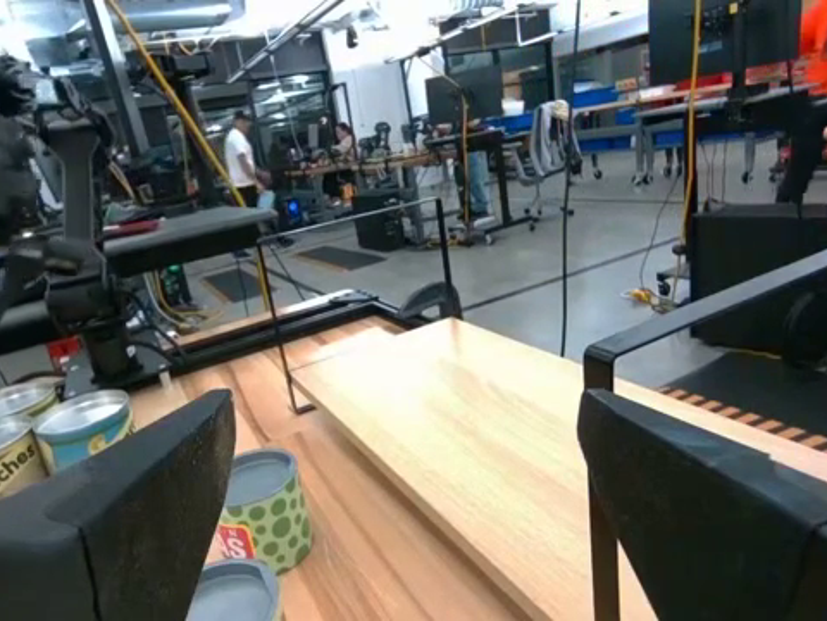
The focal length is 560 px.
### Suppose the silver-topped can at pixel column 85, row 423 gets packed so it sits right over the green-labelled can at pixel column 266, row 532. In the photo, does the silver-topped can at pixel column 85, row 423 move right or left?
right

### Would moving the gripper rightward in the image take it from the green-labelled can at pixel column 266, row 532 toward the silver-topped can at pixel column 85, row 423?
no

